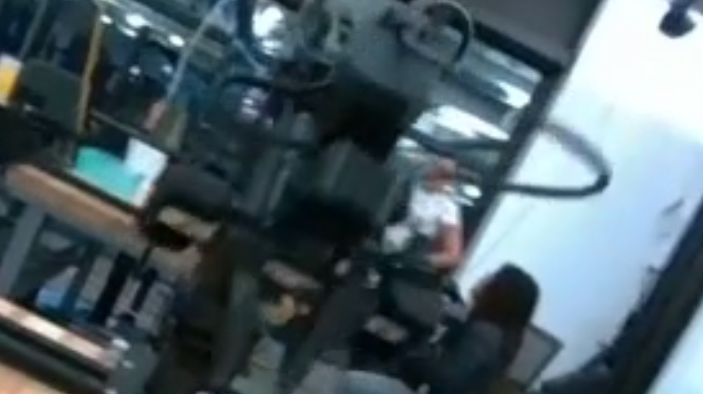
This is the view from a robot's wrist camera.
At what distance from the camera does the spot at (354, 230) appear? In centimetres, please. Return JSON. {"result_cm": 49.6}
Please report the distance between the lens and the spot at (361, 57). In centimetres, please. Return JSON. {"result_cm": 49.4}
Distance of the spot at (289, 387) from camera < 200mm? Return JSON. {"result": false}
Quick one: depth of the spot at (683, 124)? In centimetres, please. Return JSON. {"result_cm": 439.0}
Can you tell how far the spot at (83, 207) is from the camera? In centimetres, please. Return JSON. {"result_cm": 196.0}
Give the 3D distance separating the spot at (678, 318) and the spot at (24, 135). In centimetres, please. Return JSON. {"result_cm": 319.4}
